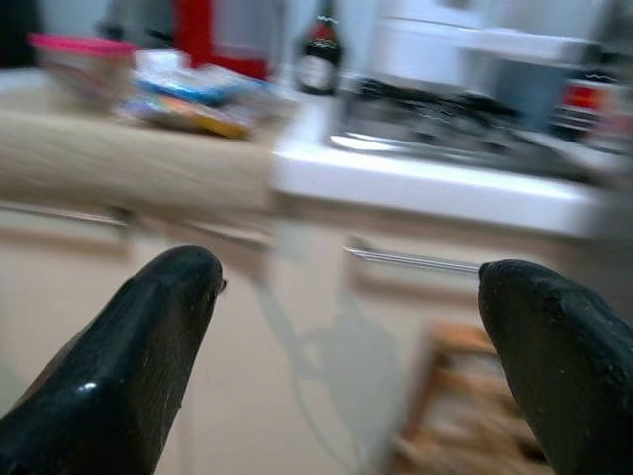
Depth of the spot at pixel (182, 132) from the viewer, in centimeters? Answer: 37.0 centimeters
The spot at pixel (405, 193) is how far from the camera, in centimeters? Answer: 37.1 centimeters
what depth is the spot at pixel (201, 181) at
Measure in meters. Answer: 0.362 meters
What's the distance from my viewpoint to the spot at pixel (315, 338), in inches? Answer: 18.5 inches
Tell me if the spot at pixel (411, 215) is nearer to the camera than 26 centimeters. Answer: No
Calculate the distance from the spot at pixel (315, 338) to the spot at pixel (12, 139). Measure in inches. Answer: 14.7 inches
